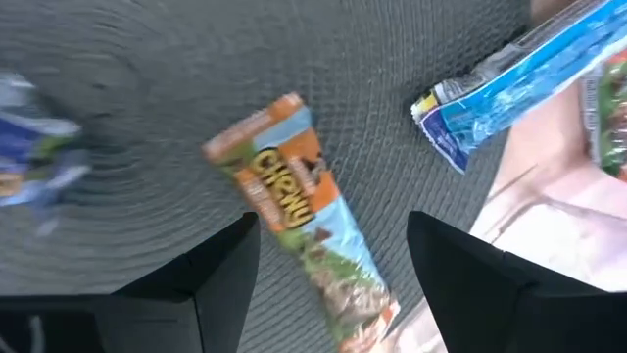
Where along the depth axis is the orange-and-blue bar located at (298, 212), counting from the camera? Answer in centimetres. approximately 13 cm
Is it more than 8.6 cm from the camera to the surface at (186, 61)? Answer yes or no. yes
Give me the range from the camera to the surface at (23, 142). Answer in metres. approximately 0.09 m
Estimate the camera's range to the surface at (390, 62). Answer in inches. approximately 5 in
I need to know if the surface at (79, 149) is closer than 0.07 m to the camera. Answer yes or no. no
